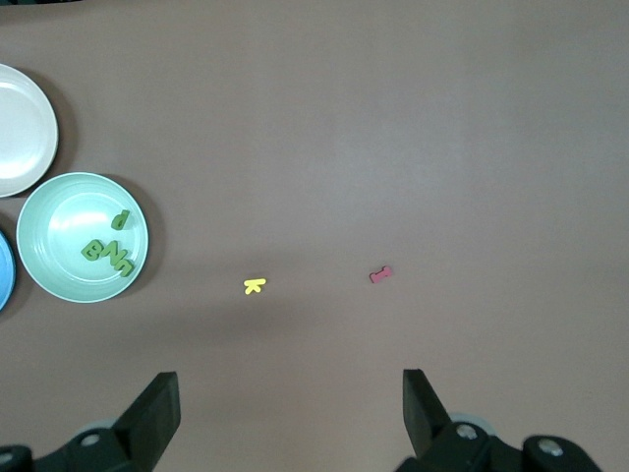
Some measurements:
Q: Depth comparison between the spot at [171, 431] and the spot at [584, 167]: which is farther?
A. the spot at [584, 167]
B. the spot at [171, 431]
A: A
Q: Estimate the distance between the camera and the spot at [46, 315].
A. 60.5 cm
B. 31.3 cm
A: A
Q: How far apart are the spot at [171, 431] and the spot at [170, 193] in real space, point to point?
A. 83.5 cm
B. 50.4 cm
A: B
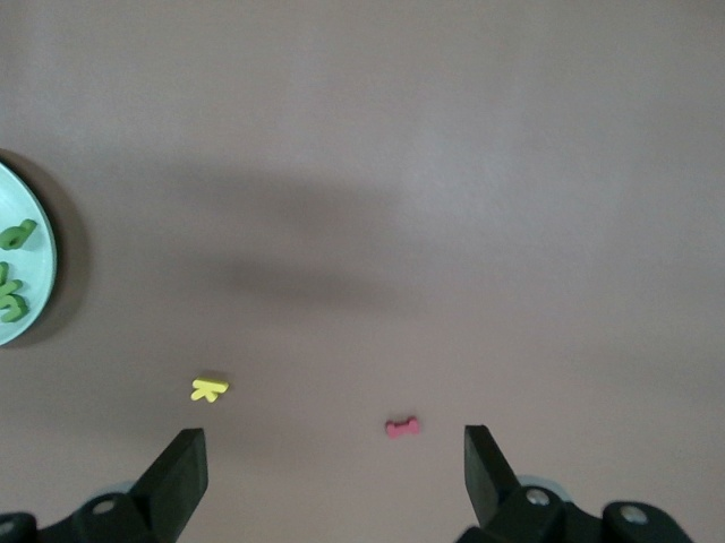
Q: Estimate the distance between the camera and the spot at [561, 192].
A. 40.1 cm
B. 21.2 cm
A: A
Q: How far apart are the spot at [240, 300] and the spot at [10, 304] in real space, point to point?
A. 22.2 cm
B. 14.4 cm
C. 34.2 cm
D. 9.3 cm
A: A
